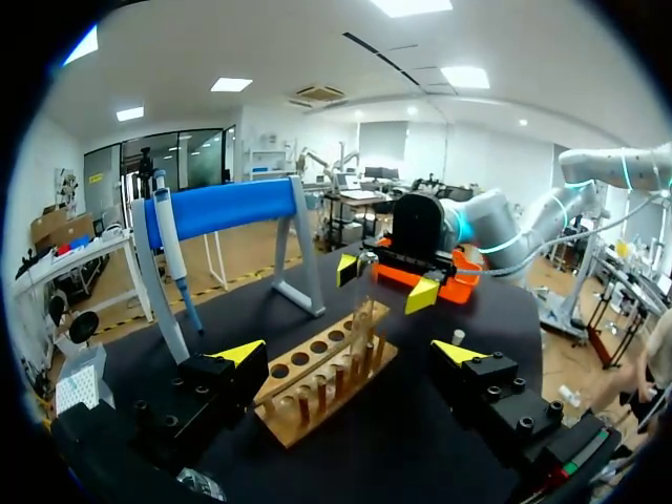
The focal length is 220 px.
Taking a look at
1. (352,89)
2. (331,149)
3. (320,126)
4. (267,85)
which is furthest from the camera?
(331,149)

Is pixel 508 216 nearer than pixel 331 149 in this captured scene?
Yes

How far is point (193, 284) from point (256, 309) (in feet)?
6.60

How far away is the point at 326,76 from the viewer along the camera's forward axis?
2539mm

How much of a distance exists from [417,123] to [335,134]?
222.4 centimetres

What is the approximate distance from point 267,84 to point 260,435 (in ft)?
13.95

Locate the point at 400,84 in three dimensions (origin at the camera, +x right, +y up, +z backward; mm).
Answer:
(866, 2925, -2706)

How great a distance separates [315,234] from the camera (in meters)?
3.44

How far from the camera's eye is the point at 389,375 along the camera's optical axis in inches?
12.48

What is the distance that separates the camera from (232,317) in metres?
0.42

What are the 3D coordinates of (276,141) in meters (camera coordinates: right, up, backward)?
(-1.603, 2.763, -4.330)

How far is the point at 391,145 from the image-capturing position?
5.28 meters

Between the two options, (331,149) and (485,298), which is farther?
(331,149)

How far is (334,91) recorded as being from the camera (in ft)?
10.49

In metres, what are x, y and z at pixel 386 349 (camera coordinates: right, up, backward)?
(0.066, -0.145, -0.353)

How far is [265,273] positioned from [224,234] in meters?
1.78

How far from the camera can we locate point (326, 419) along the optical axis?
240 millimetres

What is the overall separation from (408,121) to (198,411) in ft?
20.06

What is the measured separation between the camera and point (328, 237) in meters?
2.79

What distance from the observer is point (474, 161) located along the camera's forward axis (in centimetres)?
402.5

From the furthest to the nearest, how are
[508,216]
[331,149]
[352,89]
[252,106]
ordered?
[331,149], [252,106], [352,89], [508,216]

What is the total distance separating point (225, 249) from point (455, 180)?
15.866 ft

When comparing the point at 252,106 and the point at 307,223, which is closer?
the point at 307,223
